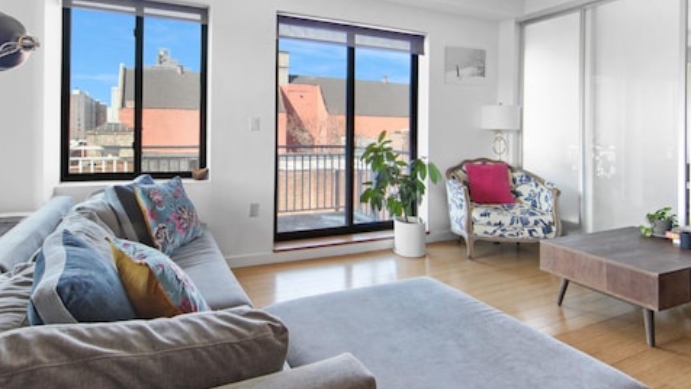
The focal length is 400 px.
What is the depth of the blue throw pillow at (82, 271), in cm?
91.3
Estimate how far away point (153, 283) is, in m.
1.054
